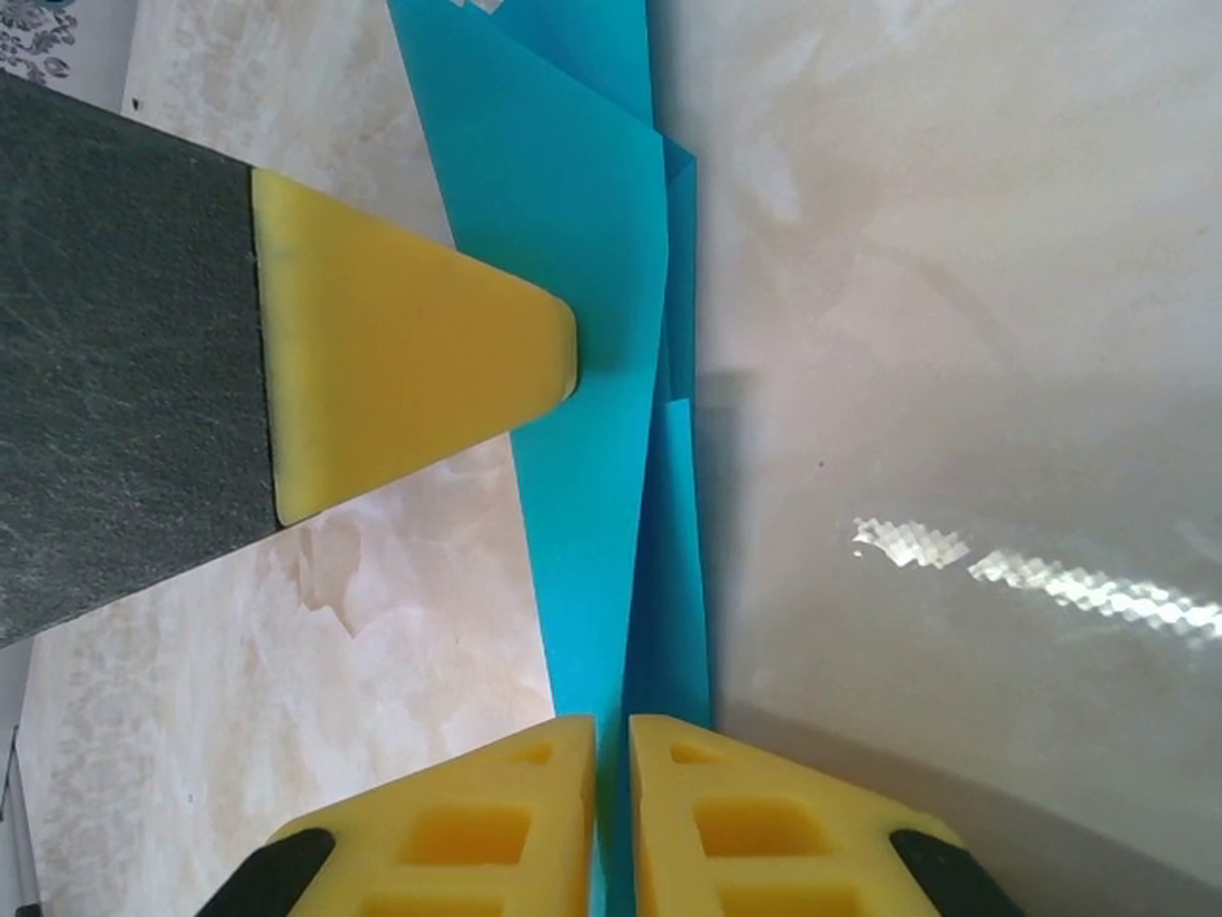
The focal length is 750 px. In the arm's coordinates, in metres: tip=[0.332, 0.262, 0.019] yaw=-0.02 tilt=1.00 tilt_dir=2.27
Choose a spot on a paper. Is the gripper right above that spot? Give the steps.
Paper: pixel (604, 344)
Spot straight below the gripper: (681, 741)
Offset right in the picture ~ -0.004 m
Offset up in the picture ~ 0.056 m
Picture right, in the arm's axes = (cos(yaw), sin(yaw)) = (cos(-0.02), sin(-0.02)) = (1.000, -0.020)
Picture up, in the arm's axes = (-sin(yaw), cos(yaw)) = (0.020, 1.000)
Move = offset right * picture right + offset up * picture up = -0.004 * (1.000, -0.020) + 0.056 * (0.020, 1.000) = (-0.003, 0.056) m
New position = tip + move = (0.332, 0.262) + (-0.003, 0.056) = (0.329, 0.318) m
Distance to move = sqrt((-0.003)**2 + 0.056**2) = 0.056 m
Lined up (within 0.02 m)? 0.056 >= 0.02, so no
